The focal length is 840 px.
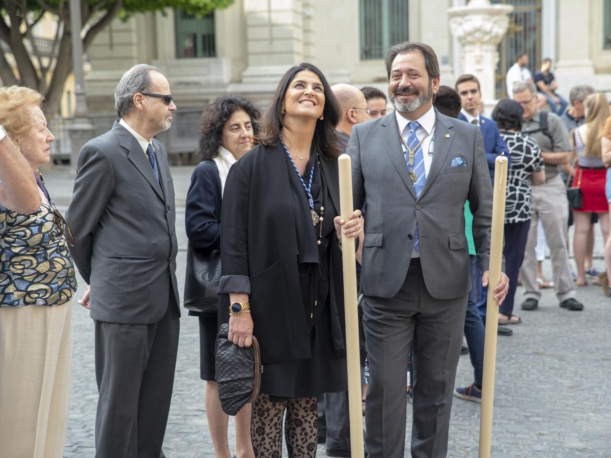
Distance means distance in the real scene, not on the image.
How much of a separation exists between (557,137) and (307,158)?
15.0 feet

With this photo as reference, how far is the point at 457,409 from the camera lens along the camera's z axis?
5.37 metres

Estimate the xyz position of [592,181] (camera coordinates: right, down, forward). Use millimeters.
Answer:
(3044, -499, 8850)

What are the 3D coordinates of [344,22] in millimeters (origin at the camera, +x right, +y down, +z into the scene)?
(1271, -6647, 26988)

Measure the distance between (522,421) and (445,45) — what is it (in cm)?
2192

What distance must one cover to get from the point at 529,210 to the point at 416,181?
137 inches

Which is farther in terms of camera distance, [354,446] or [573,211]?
[573,211]

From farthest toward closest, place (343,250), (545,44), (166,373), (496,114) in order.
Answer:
(545,44) → (496,114) → (166,373) → (343,250)

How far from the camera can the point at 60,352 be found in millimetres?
3762

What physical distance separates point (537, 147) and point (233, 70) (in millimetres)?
19732

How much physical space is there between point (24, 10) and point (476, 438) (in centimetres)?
1949

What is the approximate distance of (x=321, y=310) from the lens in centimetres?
369

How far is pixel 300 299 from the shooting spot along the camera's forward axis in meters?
3.57

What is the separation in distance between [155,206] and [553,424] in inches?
109

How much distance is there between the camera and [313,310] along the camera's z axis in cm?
367

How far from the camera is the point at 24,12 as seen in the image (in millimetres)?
21345

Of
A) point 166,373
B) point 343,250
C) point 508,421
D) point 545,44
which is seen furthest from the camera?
point 545,44

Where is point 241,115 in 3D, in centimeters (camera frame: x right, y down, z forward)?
(-36, -63, 469)

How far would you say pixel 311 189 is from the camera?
373cm

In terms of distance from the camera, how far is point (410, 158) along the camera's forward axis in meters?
3.98

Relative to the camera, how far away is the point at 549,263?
33.7 ft

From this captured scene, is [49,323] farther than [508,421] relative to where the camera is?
No

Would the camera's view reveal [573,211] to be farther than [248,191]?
Yes
